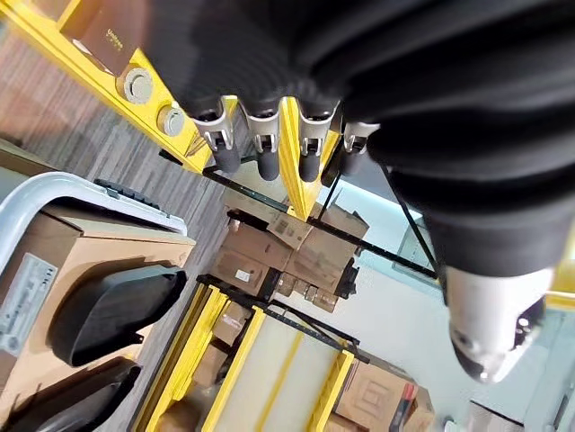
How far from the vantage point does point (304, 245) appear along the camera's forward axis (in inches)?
69.30

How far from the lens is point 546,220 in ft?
0.185

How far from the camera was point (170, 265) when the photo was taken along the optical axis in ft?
1.859

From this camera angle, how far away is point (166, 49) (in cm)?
7.2

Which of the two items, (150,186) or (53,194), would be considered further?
(150,186)

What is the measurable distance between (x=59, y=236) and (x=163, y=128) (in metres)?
0.556

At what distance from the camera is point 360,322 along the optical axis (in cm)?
229.2

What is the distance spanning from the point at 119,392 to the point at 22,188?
43.1 centimetres

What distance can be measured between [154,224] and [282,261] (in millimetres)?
1594

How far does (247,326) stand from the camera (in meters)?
2.019

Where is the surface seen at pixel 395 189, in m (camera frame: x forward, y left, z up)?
(0.081, -0.029, 0.012)

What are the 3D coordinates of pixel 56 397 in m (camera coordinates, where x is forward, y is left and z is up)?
(0.423, 0.358, -0.249)

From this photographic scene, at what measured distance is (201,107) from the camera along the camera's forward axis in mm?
108

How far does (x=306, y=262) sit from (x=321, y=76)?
72.90 inches

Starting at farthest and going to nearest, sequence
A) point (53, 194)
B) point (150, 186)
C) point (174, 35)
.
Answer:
point (150, 186) → point (53, 194) → point (174, 35)

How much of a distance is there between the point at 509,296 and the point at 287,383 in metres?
2.369

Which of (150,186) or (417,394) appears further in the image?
(417,394)

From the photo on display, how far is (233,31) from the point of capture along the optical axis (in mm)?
64

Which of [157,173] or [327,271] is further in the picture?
[327,271]

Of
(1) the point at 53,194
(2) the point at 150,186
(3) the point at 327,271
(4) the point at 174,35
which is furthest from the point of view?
(3) the point at 327,271

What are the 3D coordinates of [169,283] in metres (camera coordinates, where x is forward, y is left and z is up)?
(0.564, 0.248, -0.103)

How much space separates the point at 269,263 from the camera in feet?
6.890

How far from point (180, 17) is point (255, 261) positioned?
2087mm
